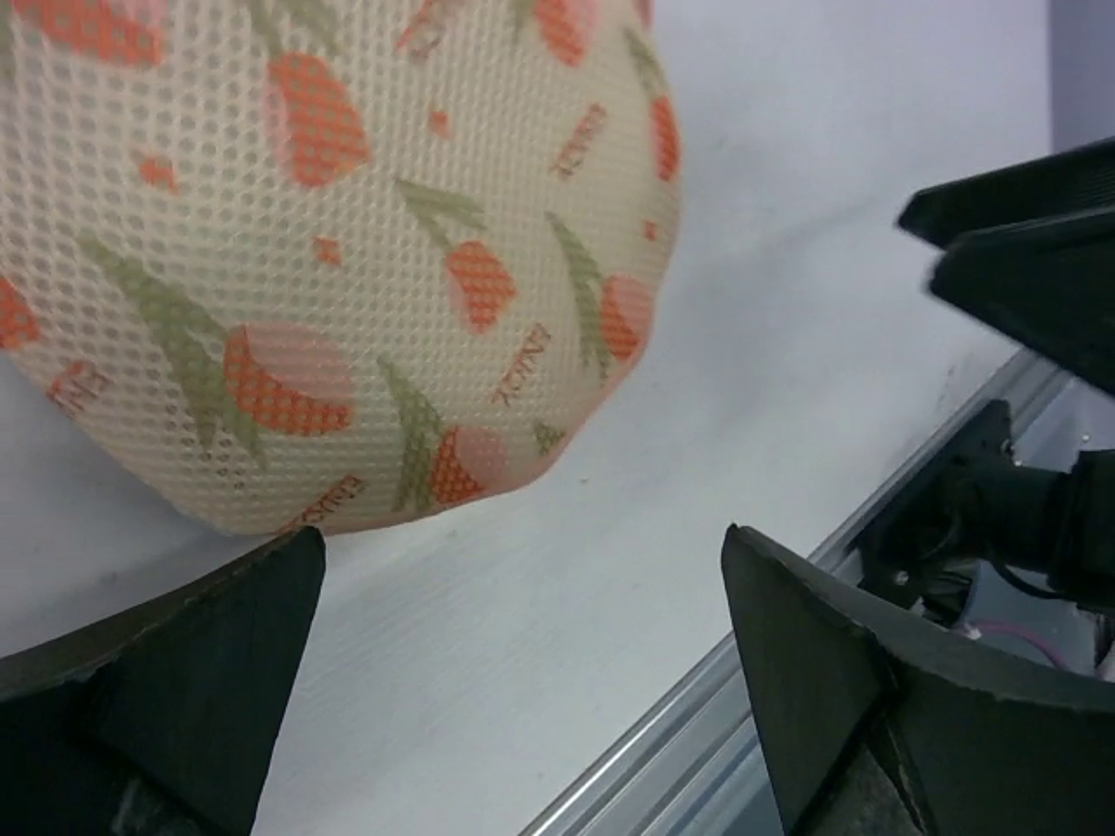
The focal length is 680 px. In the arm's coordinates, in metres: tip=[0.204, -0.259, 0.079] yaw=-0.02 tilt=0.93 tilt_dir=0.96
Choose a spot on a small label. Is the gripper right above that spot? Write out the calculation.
Small label: pixel (528, 356)
Going straight down, the gripper lands at: (460, 507)
Offset right in the image ≈ 0.015 m
Offset up in the image ≈ 0.038 m
Image right, in the arm's axes = (cos(yaw), sin(yaw)) = (cos(-0.02), sin(-0.02)) = (1.000, -0.020)
Image up, in the arm's axes = (-sin(yaw), cos(yaw)) = (0.020, 1.000)
Move = offset right × image right + offset up × image up = 0.015 × (1.000, -0.020) + 0.038 × (0.020, 1.000) = (0.016, 0.038) m
New position = tip + move = (0.204, -0.259) + (0.016, 0.038) = (0.220, -0.221) m
Length of the move = √(0.016² + 0.038²) = 0.041 m
Lined up (within 0.02 m)? 0.041 ≥ 0.02, so no
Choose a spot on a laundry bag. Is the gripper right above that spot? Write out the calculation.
Laundry bag: pixel (335, 251)
Going straight down, the gripper lands at: (460, 507)
Offset right in the image ≈ -0.035 m
Offset up in the image ≈ 0.059 m
Image right, in the arm's axes = (cos(yaw), sin(yaw)) = (cos(-0.02), sin(-0.02)) = (1.000, -0.020)
Image up, in the arm's axes = (-sin(yaw), cos(yaw)) = (0.020, 1.000)
Move = offset right × image right + offset up × image up = -0.035 × (1.000, -0.020) + 0.059 × (0.020, 1.000) = (-0.034, 0.060) m
New position = tip + move = (0.204, -0.259) + (-0.034, 0.060) = (0.170, -0.199) m
Length of the move = √((-0.034)² + 0.060²) = 0.069 m
Lined up (within 0.02 m)? 0.069 ≥ 0.02, so no
